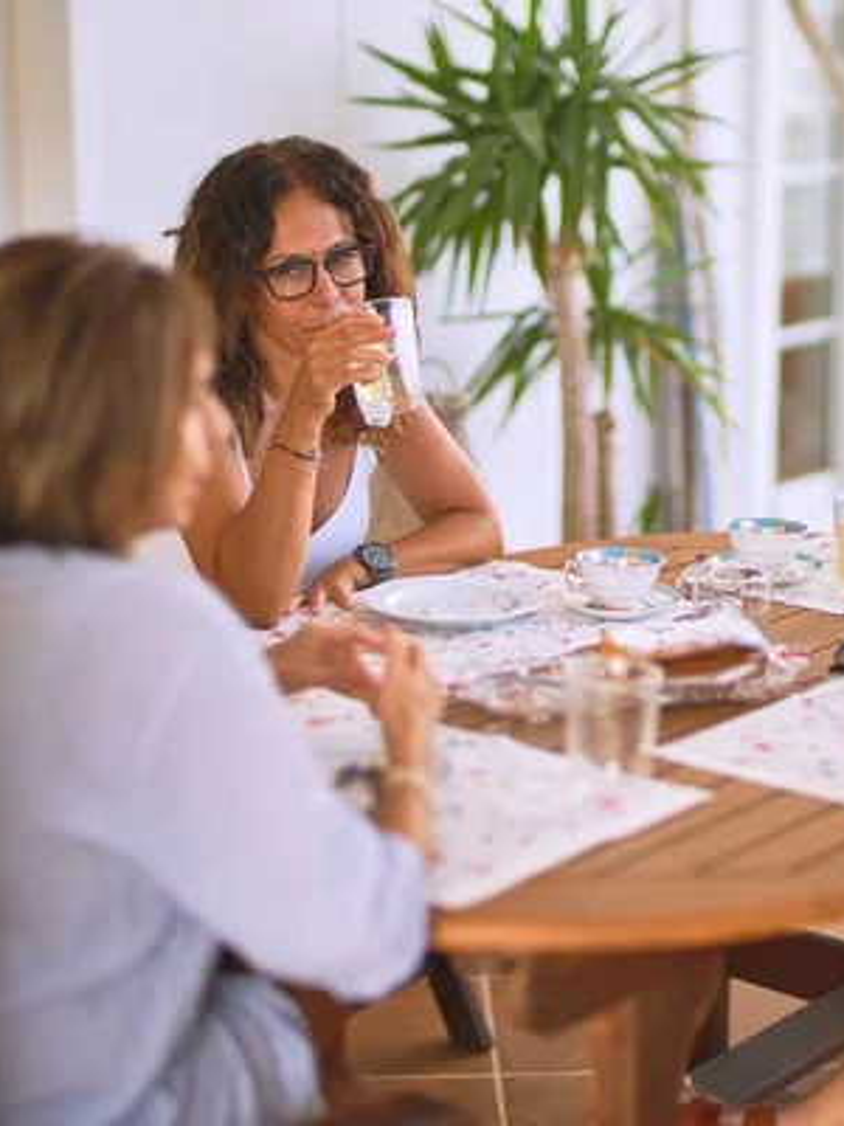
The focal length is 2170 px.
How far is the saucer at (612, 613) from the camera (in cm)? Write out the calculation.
Endpoints: (566, 605), (677, 600)
True size ≈ 12.4 cm
Size in the image = √((677 - 566)² + (605 - 600)²) = 111 px
Distance = focal length · true size / size in the image = 2170 · 12.4 / 111 = 242.4 cm
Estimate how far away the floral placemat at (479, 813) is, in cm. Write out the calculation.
Endpoints: (292, 698), (703, 800)
True size ≈ 34.9 cm
Size in the image = √((703 - 292)² + (800 - 698)²) = 423 px
Distance = focal length · true size / size in the image = 2170 · 34.9 / 423 = 179.0 cm
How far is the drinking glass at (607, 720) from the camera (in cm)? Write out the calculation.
Endpoints: (613, 652), (613, 770)
True size ≈ 9.9 cm
Size in the image = 770 - 652 = 118 px
Distance = focal length · true size / size in the image = 2170 · 9.9 / 118 = 182.1 cm
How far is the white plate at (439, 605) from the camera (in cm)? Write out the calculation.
Endpoints: (356, 601), (545, 601)
True size ≈ 21.2 cm
Size in the image = 545 - 356 = 189 px
Distance = focal length · true size / size in the image = 2170 · 21.2 / 189 = 243.4 cm
